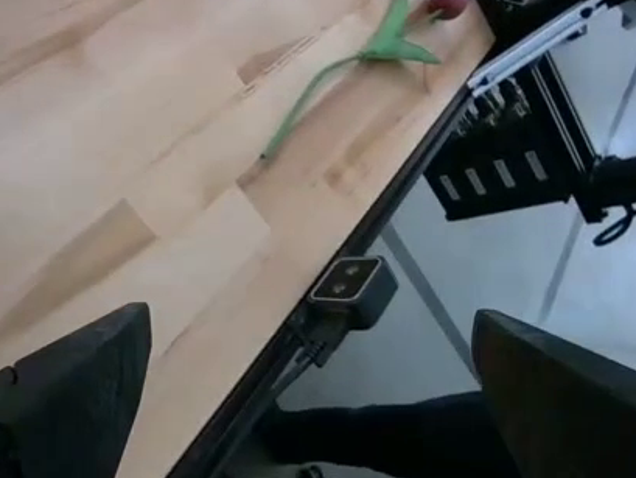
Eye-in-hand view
<question>Roughly how far is pixel (168, 418) from pixel (630, 377) in the actual scene, in cm? Number only.</question>
<answer>25.6</answer>
<question>which is nearer, pixel (429, 140) or pixel (126, 464)</question>
<answer>pixel (126, 464)</answer>
<question>For this image, determine the depth of pixel (255, 212). Give it in cm. Number only.</question>
<answer>34.7</answer>
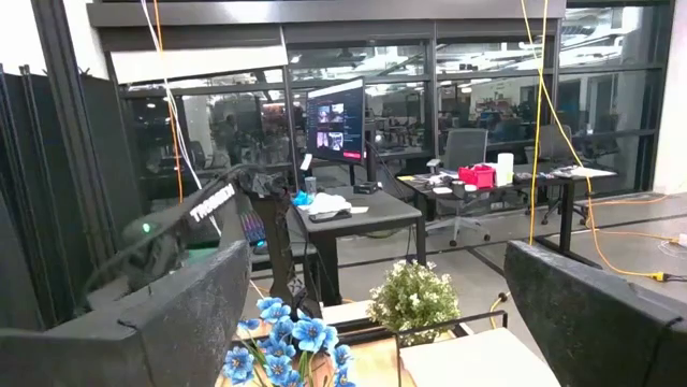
<question>Roughly how far is pixel (166, 75) from pixel (305, 211) in the actual scene, in cm? Number only.</question>
<answer>258.0</answer>
<question>which is nearer, pixel (205, 34) or pixel (305, 211)</question>
<answer>pixel (305, 211)</answer>
<question>For this image, determine the depth of pixel (121, 100). Give it in cm. Number only.</question>
<answer>321.9</answer>
